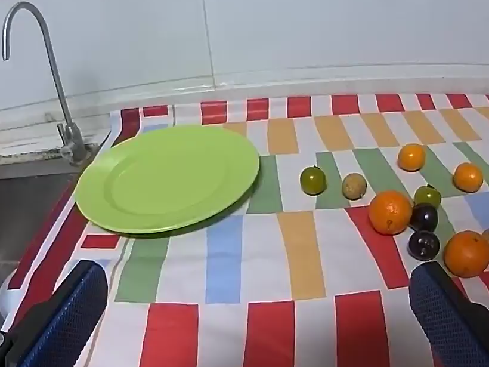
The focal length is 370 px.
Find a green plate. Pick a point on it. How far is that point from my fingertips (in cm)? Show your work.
Where the fingertips would meet: at (257, 254), depth ≈ 13.1 cm
Green plate: at (171, 178), depth ≈ 42.6 cm
Ahead = object depth - fingertip depth = 42.6 - 13.1 = 29.5 cm
Right of the fingertips ≈ -10.3 cm
Down from the fingertips ≈ -1.3 cm
Total distance = sqrt(ahead^2 + right^2 + down^2) = sqrt(29.5^2 + (-10.3)^2 + (-1.3)^2) = 31.3 cm
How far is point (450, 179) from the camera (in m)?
0.386
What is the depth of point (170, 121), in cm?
57.1
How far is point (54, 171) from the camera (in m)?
0.509
